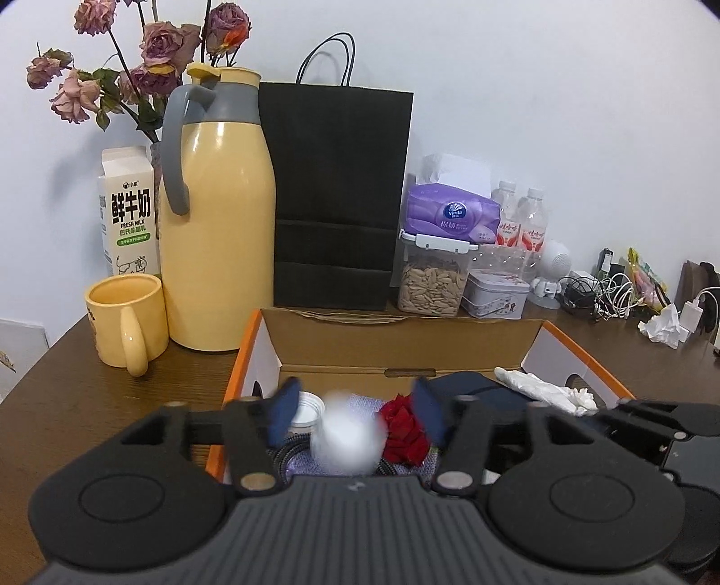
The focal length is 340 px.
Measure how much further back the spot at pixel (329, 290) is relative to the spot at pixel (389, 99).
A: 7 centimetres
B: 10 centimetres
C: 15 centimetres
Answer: B
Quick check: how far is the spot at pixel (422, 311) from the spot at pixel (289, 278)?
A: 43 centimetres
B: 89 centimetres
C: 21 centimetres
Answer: C
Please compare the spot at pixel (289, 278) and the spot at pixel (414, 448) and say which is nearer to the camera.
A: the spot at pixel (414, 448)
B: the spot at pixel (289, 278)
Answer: A
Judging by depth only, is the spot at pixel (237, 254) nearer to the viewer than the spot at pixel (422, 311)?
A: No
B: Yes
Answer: B
